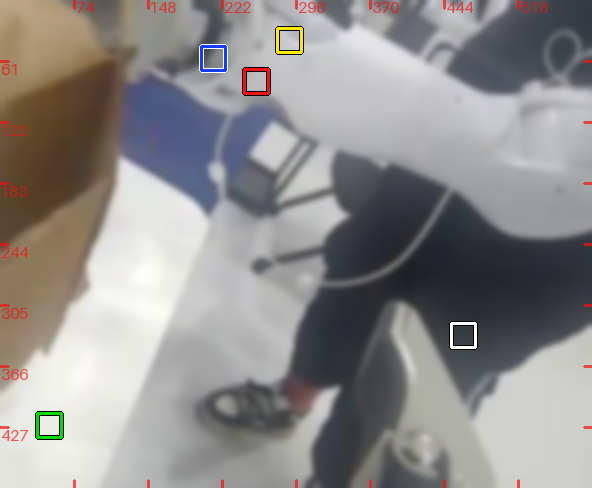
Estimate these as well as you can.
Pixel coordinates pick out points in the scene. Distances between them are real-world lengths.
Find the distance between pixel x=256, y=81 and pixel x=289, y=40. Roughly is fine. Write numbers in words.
Three centimetres.
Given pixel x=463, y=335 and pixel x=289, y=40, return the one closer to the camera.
Pixel x=289, y=40.
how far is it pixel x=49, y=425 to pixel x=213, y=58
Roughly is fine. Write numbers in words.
Twenty-eight centimetres.
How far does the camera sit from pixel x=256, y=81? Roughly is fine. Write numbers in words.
Thirty-seven centimetres.
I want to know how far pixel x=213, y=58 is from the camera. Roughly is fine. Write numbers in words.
Thirty-two centimetres.
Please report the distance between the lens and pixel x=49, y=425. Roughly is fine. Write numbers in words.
Thirty-two centimetres.
